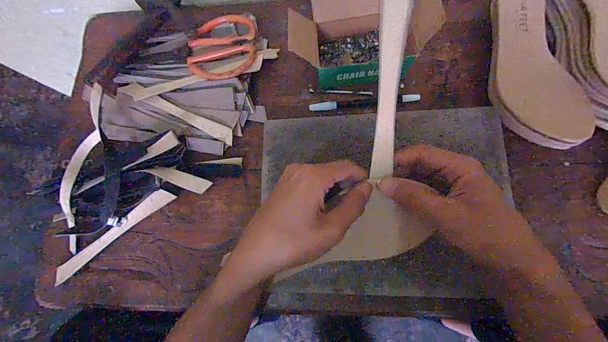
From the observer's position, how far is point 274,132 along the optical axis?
33.6 centimetres

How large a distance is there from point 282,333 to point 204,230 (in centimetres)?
48.7

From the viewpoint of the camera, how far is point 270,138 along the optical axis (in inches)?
13.15

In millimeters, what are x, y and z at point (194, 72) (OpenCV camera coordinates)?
(-147, -133, 345)

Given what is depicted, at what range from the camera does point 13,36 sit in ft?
1.46

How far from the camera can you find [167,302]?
1.042 feet

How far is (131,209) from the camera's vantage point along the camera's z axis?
13.04 inches

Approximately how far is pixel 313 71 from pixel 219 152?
0.560 ft

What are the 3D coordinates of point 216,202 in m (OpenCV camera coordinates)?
(-0.116, 0.042, 0.339)

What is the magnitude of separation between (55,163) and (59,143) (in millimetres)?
32

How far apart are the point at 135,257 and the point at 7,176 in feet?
0.51

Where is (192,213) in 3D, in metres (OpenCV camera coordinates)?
(-0.147, 0.057, 0.339)

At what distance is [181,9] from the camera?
395 millimetres

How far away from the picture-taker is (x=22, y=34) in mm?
450

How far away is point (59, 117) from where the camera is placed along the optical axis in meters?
0.37

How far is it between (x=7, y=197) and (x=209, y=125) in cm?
21.6

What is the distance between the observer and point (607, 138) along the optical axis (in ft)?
0.98

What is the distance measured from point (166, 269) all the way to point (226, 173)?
0.14 meters

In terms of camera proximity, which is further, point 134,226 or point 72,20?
point 72,20

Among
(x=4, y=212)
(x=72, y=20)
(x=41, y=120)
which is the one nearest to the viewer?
(x=4, y=212)

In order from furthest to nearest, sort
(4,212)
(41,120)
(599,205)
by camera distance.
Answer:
(41,120) → (599,205) → (4,212)

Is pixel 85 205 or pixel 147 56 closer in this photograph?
pixel 85 205
